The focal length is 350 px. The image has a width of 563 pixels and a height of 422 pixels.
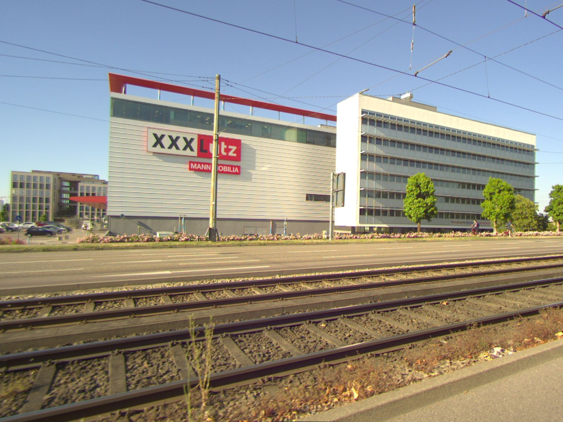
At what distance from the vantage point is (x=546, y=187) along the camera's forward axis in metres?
46.9

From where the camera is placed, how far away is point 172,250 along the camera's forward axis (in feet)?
55.5

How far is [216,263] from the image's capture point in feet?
39.3

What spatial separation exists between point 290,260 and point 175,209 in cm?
5983

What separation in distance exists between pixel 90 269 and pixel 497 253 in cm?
1564

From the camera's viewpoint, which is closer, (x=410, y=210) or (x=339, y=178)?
(x=339, y=178)

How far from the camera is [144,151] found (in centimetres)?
6651

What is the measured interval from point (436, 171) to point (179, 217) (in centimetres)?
5559

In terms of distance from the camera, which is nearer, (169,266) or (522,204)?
(169,266)

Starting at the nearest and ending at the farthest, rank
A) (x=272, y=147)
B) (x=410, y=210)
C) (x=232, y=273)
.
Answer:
(x=232, y=273)
(x=410, y=210)
(x=272, y=147)

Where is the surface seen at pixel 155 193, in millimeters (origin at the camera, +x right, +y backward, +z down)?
(-23733, -67270, -3209)

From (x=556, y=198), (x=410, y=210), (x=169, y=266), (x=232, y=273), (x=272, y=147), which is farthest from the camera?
(x=272, y=147)

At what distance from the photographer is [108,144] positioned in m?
64.1

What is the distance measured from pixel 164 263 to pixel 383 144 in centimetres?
6368

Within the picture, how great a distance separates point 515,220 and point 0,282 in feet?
246

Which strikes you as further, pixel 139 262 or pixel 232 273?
pixel 139 262

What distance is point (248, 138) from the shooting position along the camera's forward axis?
246 feet

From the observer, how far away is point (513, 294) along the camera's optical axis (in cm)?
722

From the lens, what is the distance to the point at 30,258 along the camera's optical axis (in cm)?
1359

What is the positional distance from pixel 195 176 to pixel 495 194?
52584 millimetres

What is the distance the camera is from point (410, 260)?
40.6ft

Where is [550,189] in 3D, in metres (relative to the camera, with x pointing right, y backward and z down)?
(36.95, -45.39, -2.84)

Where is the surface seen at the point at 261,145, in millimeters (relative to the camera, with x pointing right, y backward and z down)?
(-4192, -75995, -13663)
